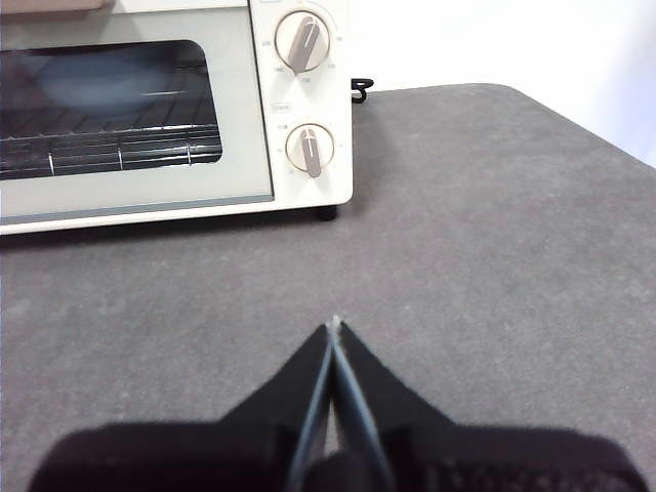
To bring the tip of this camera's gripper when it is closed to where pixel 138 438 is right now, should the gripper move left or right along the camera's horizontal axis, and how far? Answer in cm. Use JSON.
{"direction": "left", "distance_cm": 2.3}

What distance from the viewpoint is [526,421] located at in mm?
245

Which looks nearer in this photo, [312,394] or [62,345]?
[312,394]

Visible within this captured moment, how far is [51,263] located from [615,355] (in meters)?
0.405

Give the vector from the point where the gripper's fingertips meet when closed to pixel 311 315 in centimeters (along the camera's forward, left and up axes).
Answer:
(18.0, 1.7, -2.2)

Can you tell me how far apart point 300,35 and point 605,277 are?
277 mm

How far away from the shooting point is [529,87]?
2.616 feet

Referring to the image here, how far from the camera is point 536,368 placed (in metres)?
0.274

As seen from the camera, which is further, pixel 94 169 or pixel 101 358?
pixel 94 169

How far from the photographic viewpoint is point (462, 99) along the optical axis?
0.704 m

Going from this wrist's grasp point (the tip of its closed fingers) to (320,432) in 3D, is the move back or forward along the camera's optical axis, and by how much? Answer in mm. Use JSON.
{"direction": "back", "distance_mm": 30}

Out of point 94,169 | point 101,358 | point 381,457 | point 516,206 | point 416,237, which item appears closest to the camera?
point 381,457

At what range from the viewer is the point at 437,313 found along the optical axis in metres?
0.314

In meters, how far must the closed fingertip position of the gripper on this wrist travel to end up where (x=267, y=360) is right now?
0.160

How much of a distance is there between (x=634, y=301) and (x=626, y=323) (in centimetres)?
2.6

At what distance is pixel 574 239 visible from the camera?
1.263 ft

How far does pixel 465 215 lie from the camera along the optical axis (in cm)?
42.1

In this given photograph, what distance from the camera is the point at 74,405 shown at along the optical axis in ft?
0.839

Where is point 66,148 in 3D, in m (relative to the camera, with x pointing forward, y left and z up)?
(0.334, 0.194, 0.069)

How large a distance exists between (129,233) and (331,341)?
0.340 m

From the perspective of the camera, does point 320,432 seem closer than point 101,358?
Yes

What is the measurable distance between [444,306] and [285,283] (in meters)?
0.116

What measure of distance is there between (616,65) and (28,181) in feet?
2.900

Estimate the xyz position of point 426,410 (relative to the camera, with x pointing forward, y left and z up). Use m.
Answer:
(0.085, -0.017, -0.030)

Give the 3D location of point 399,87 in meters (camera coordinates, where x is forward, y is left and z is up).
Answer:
(0.760, -0.103, 0.258)

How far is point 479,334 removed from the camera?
29.7 cm

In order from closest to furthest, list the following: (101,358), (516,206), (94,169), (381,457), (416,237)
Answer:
(381,457) < (101,358) < (94,169) < (416,237) < (516,206)
